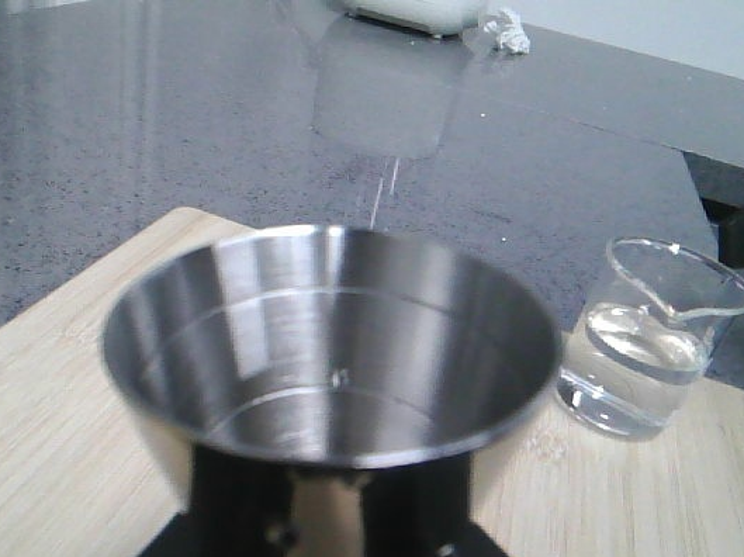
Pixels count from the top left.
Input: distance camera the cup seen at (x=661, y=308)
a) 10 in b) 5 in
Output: a
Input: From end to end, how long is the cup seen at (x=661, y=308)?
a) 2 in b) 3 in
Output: b
